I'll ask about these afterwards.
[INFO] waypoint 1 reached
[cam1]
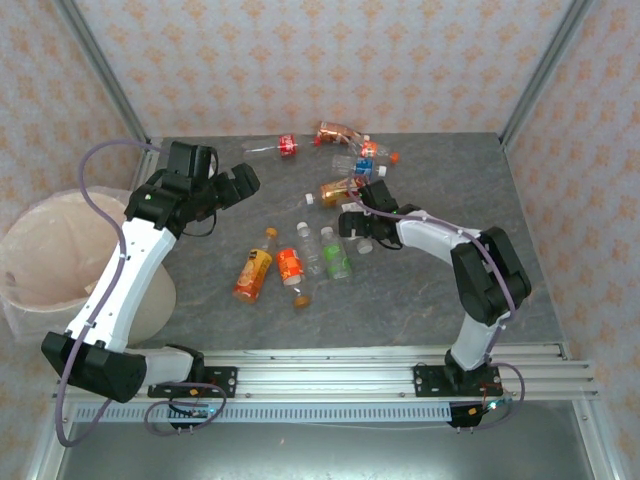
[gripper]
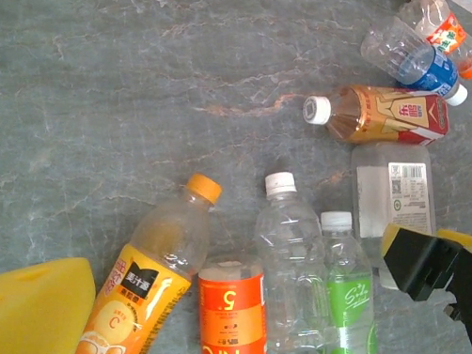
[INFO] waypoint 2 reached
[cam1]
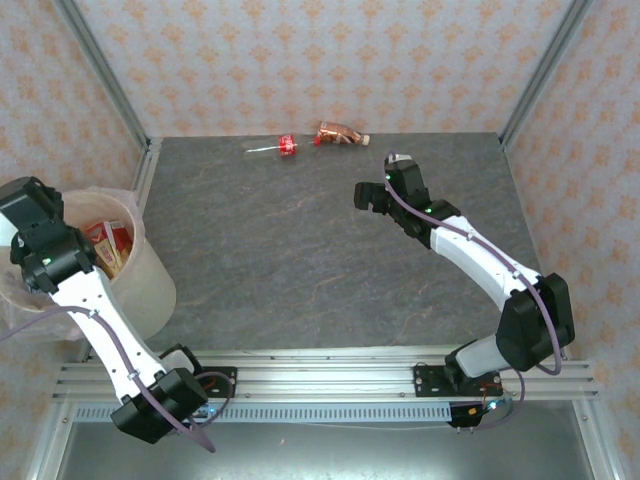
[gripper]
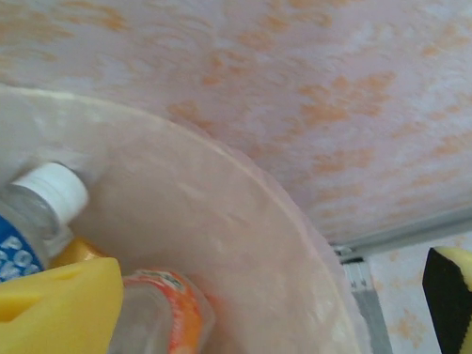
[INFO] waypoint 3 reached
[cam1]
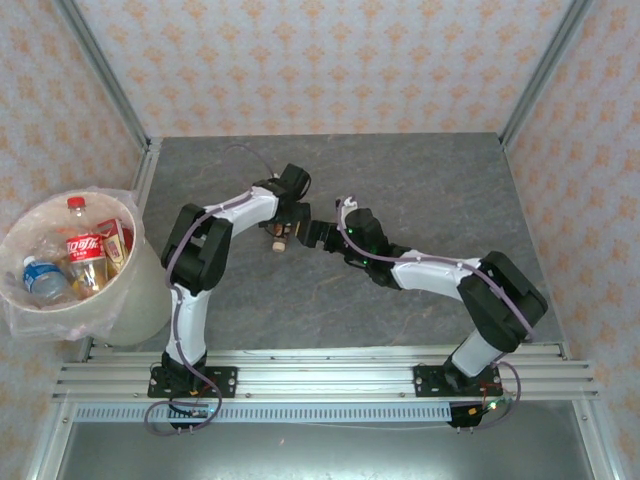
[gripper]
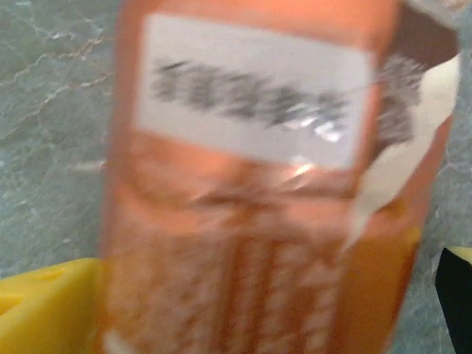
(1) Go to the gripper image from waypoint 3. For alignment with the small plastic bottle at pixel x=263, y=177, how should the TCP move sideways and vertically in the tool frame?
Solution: Approximately 0.2 cm to the left and 3.2 cm up.
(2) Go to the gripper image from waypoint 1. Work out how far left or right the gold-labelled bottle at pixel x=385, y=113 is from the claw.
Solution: Maybe 12.3 cm to the right.
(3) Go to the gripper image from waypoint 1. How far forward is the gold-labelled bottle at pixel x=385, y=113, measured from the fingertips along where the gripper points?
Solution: Around 30.6 cm forward.
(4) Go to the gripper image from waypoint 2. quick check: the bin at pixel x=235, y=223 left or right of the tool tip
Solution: Looks like left.
